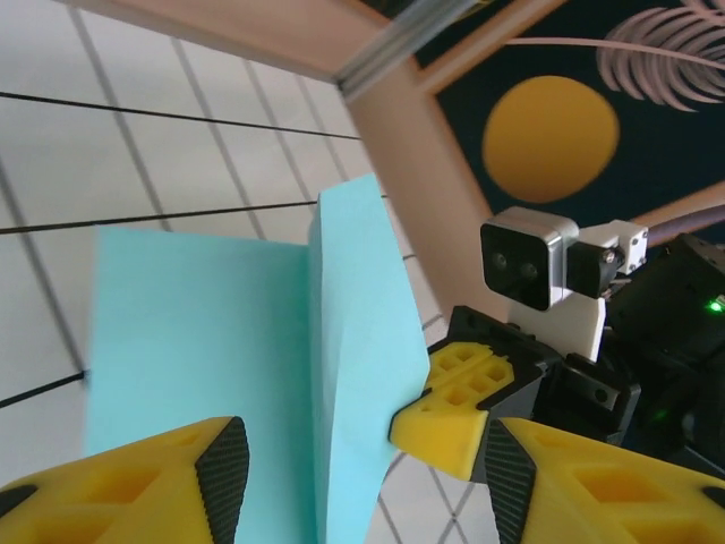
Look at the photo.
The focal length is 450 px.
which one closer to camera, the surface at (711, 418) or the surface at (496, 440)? The surface at (496, 440)
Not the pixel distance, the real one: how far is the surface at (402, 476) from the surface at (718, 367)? 31.9 centimetres
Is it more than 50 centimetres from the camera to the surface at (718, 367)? No
